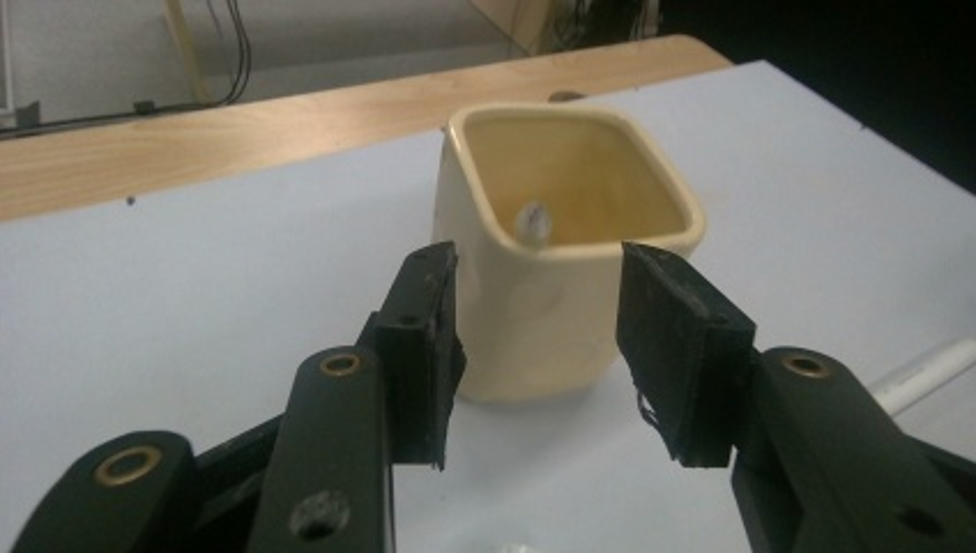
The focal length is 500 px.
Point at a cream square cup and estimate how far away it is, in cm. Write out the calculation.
Position in the image: (565, 157)
Edges: (546, 104), (596, 378)
Span in pixels = √((596 − 546)² + (378 − 104)²) = 279 px
True span ≈ 12.1 cm
Depth = focal length × true span ÷ span in pixels = 500 × 12.1 ÷ 279 = 21.7 cm
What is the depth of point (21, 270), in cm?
23.8
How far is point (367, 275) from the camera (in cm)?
27.1
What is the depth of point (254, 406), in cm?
21.6
